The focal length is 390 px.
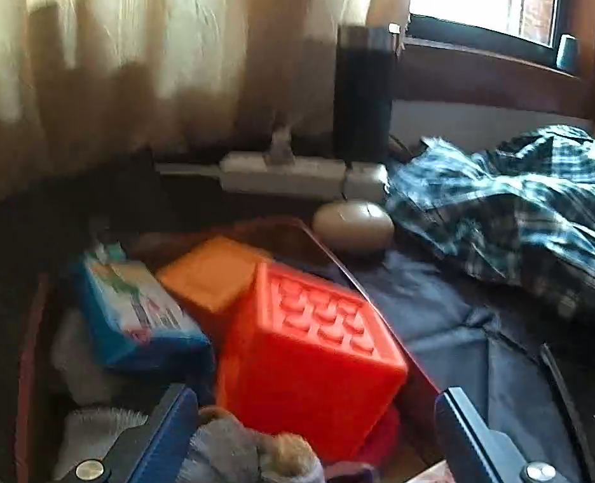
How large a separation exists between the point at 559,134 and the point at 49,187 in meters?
0.853

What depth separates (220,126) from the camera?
51.8 cm

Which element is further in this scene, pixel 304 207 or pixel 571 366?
pixel 304 207

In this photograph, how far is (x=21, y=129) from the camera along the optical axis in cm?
40.6

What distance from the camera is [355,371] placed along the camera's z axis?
0.120 m

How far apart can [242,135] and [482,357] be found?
443 millimetres

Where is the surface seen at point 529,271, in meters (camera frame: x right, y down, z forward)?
(0.188, 0.020, 0.276)

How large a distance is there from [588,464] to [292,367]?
0.627 ft

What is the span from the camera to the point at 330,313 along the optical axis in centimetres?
13.3

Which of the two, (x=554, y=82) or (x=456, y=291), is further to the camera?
(x=554, y=82)

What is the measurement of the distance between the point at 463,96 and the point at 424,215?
480 millimetres

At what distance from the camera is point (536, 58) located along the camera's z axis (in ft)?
2.673

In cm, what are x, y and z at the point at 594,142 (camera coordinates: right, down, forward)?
(57.1, -21.6, 58.5)

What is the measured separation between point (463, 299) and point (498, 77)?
64.8cm

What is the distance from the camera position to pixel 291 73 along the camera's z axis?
0.518 m

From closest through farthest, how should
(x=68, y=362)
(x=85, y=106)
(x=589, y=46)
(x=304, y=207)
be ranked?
(x=68, y=362) < (x=304, y=207) < (x=85, y=106) < (x=589, y=46)

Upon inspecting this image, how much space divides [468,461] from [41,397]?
0.178 meters

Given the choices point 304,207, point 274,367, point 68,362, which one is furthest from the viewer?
point 304,207

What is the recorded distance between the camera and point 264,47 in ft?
1.520

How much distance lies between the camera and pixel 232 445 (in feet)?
0.317

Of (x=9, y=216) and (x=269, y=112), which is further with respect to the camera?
(x=269, y=112)

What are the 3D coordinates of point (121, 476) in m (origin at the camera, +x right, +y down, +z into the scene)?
(-0.038, 0.048, 0.065)

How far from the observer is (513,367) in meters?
0.223
